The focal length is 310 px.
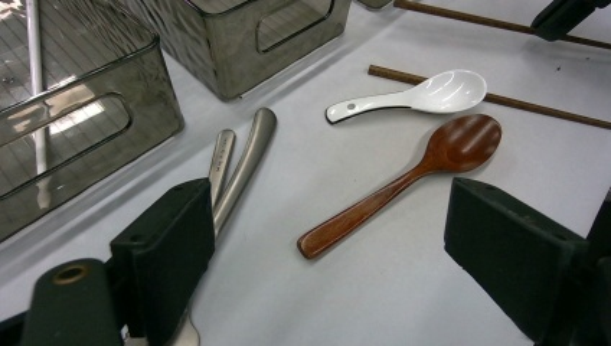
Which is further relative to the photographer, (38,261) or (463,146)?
(463,146)

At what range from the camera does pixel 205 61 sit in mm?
229

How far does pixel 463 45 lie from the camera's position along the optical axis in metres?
0.318

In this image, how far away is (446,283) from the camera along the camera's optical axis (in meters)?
0.195

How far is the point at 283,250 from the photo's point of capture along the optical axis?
0.197 meters

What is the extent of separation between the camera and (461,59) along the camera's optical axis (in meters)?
0.307

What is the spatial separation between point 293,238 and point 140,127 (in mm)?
122

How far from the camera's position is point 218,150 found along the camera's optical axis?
22.6 cm

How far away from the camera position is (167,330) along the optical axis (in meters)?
0.072

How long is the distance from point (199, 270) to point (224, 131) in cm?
16.2

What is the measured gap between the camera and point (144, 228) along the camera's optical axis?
7.0 cm

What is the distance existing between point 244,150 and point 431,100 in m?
0.158

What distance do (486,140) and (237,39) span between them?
19.4 cm

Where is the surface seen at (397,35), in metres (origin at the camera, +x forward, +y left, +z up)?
(0.317, -0.093, 0.141)

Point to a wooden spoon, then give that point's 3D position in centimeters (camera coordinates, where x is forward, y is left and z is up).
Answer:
(402, 185), at (22.0, -6.9, -0.8)

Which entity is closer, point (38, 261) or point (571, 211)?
point (38, 261)

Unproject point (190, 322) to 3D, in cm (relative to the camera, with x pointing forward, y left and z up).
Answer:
(17.1, 6.3, -8.2)

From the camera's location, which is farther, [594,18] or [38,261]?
[594,18]
